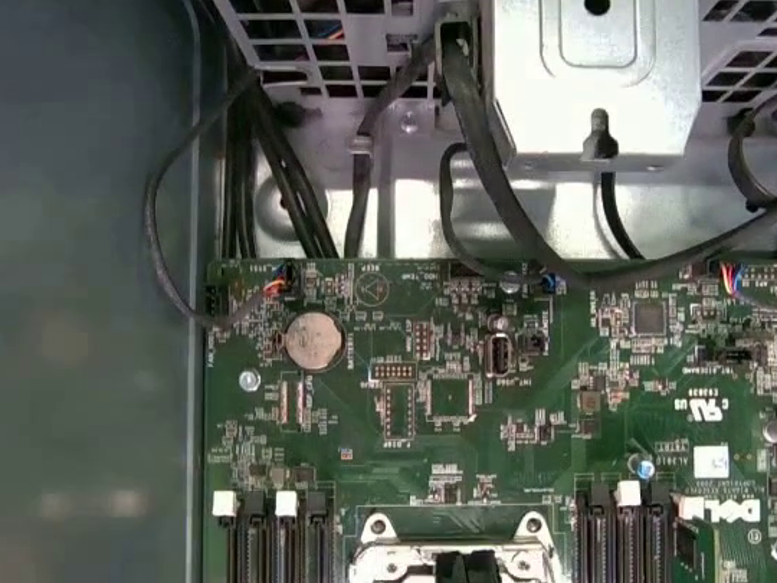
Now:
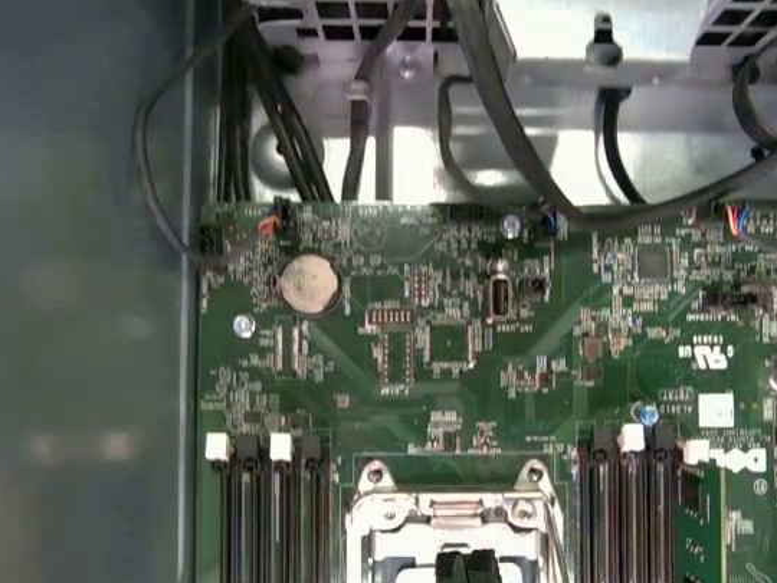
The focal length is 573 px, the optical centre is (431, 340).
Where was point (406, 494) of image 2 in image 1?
[408, 546]
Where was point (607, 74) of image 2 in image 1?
[604, 163]
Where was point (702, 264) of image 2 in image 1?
[698, 318]
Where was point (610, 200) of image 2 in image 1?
[608, 254]
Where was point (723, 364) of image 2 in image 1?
[718, 417]
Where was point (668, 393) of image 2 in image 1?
[664, 445]
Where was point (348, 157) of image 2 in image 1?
[351, 211]
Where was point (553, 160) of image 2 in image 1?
[551, 215]
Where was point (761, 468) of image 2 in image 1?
[756, 518]
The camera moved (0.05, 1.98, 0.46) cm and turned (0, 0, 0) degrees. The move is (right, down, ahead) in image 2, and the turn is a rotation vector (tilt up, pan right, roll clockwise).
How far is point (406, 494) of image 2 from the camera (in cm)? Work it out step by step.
In image 1: (408, 546)
Lens distortion: small
Without the rotation = (408, 546) rotated by (0, 0, 0) degrees = (408, 546)
Parallax in y = 546 - 494 = 52 px
Pixels from centre = 546 - 340 = 206 px
Depth = (focal length * move down - pixels from centre * move ahead) / parallax = (573 * 1.98 - 206 * 0.46) / 52 = (1134.54 - 94.76) / 52 = 1039.78 / 52 = 20.0 cm
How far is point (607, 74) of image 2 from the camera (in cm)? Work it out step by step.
In image 1: (604, 163)
Lens distortion: small
Without the rotation = (604, 163) rotated by (0, 0, 0) degrees = (604, 163)
Parallax in y = 163 - 74 = 89 px
Pixels from centre = 163 - 340 = -177 px
Depth = (focal length * move down - pixels from centre * move ahead) / parallax = (573 * 1.98 - (-177) * 0.46) / 89 = (1134.54 - (-81.42)) / 89 = 1215.96 / 89 = 13.7 cm
